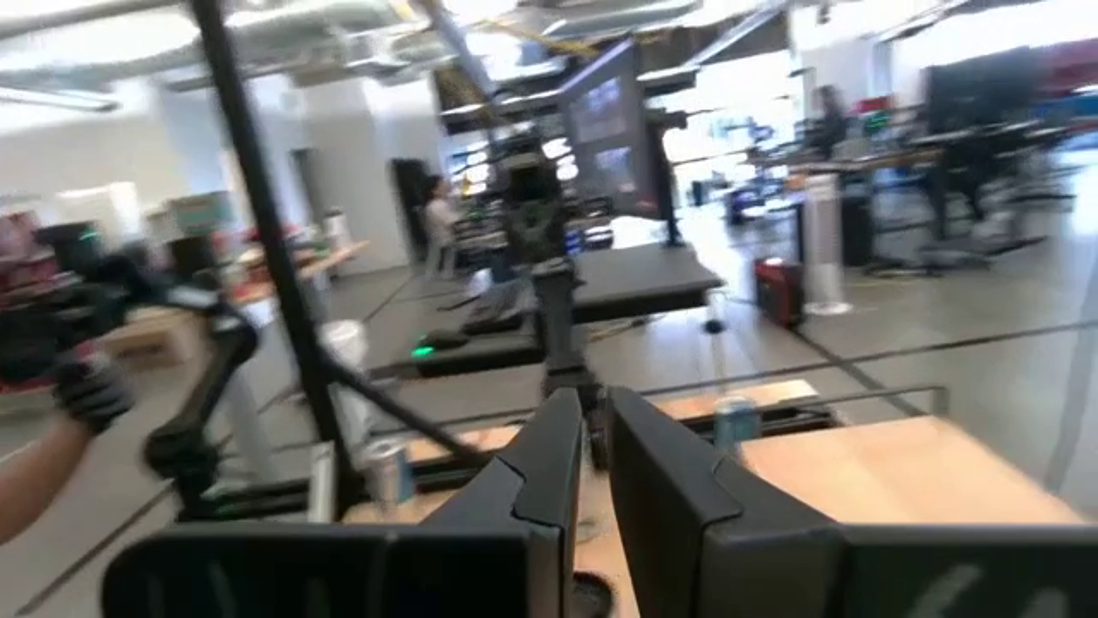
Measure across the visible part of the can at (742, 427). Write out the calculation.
Real span ≈ 5.2 cm
Edges: (714, 427), (760, 427)
Span in pixels = 760 - 714 = 46 px
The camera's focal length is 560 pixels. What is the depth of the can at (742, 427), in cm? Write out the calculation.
Depth = focal length * real span / span in pixels = 560 * 5.2 / 46 = 63.3 cm
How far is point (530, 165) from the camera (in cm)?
62.5
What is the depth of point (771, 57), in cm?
503.1
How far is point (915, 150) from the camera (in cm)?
410.1
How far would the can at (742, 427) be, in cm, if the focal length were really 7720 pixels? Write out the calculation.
Depth = focal length * real span / span in pixels = 7720 * 5.2 / 46 = 872.7 cm
